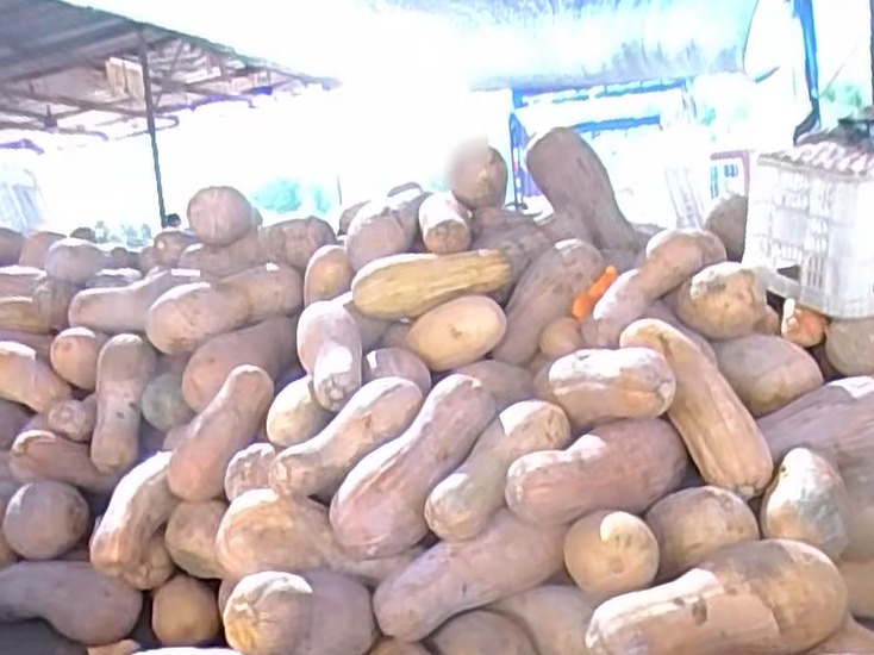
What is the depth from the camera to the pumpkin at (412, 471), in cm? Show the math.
Edges: (488, 390), (345, 550)
Physical span across the view ≈ 38.7 cm
Span in pixels = √((488 - 345)² + (550 - 390)²) = 215 px
Focal length ≈ 870 px
Depth = focal length × physical span / span in pixels = 870 × 38.7 / 215 = 156.6 cm
